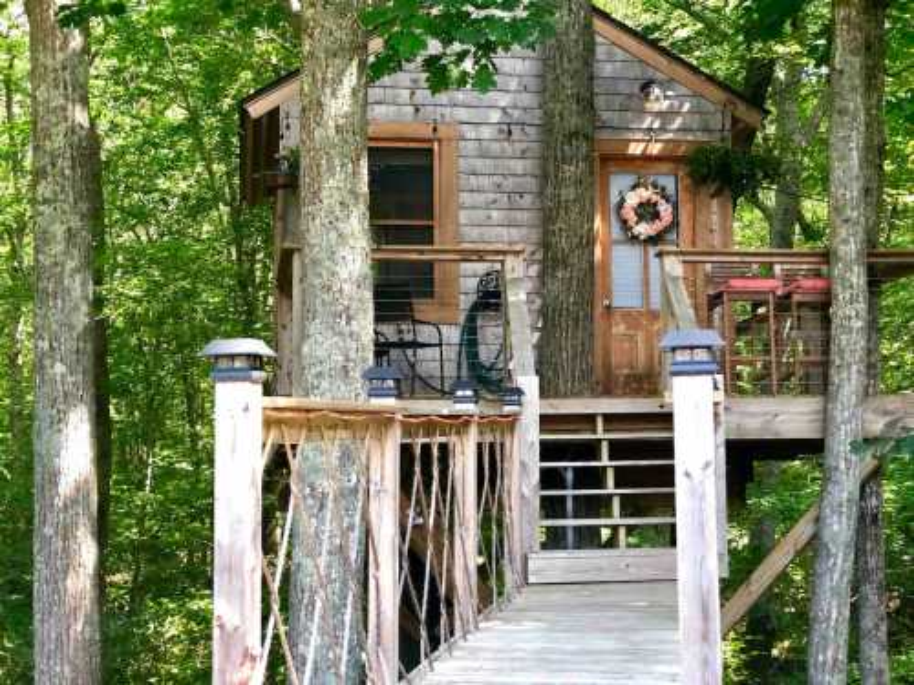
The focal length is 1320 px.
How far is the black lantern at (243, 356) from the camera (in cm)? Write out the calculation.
Endpoints: (200, 354), (274, 351)
Physical size ≈ 17.5 cm
Size in the image = √((274 - 200)² + (354 - 351)²) = 74 px
Depth = focal length · physical size / size in the image = 1320 · 17.5 / 74 = 312.2 cm
